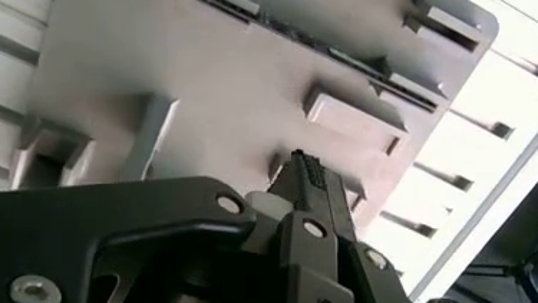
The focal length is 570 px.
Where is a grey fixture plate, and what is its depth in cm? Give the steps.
Location: (132, 39)
Endpoints: (52, 16), (468, 77)
Apparent size = √((468 - 52)² + (77 - 16)²) = 420 px
Physical size ≈ 22.7 cm
Depth = focal length · physical size / apparent size = 570 · 22.7 / 420 = 30.8 cm
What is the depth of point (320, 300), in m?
0.10
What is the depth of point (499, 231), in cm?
132.6
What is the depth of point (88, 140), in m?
0.33
